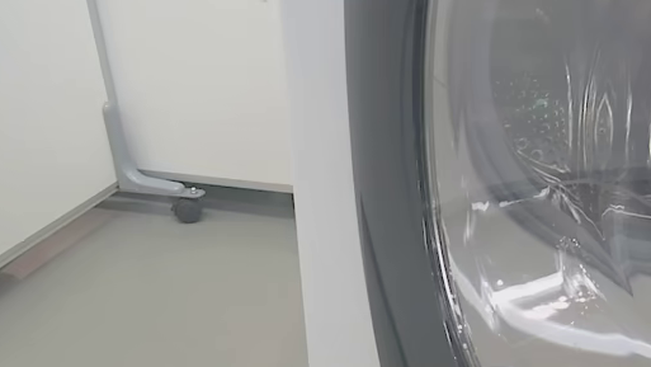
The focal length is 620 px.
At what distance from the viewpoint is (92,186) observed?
133.6 centimetres

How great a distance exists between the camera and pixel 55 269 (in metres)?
1.211

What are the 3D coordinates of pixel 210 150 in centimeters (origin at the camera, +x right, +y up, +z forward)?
(-24.4, 6.3, 136.9)

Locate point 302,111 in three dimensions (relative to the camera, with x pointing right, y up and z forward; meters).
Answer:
(-0.018, 0.054, 0.512)

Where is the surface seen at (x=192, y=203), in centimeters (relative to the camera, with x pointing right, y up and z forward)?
(-29.7, -5.0, 141.5)

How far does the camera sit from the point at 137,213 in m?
1.465

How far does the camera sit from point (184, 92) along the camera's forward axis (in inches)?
52.63

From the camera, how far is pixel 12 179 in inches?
44.57

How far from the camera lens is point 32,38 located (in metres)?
1.174

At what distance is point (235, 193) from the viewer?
4.732 ft

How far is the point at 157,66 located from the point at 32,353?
63.7cm

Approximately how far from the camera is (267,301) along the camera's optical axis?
105.6 cm

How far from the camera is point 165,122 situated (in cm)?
137.6
